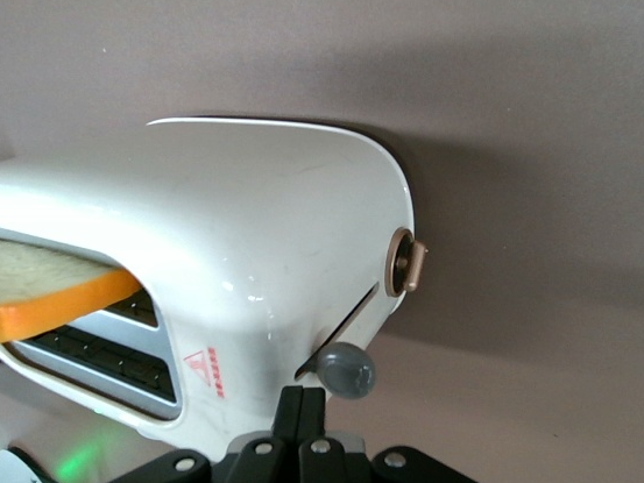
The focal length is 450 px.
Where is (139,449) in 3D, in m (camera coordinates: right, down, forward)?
(-0.244, 0.279, 0.598)

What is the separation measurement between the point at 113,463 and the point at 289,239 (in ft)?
2.151

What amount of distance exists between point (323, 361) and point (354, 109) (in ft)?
0.554

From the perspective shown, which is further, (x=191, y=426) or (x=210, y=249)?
(x=191, y=426)

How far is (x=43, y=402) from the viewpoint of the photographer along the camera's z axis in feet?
2.278

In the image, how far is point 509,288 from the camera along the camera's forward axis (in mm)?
274

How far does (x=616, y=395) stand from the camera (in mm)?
266

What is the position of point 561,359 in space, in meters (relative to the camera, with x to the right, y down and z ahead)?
(0.151, 0.074, 0.274)

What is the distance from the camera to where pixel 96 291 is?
18.1 cm

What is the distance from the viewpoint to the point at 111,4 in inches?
13.30

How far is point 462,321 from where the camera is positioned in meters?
0.298

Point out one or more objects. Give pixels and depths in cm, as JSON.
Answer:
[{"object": "tan round dial", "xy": [407, 262], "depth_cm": 25.1}, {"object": "toaster button", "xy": [347, 370], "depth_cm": 16.5}, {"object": "slice", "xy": [28, 289], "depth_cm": 16.9}]

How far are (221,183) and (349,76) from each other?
12.9 cm

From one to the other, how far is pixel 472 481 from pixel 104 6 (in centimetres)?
39.0

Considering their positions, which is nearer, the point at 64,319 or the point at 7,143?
the point at 64,319

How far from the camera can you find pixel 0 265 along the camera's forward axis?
189 mm

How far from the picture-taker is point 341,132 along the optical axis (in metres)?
0.268

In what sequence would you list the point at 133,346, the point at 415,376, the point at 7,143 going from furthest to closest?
1. the point at 7,143
2. the point at 415,376
3. the point at 133,346
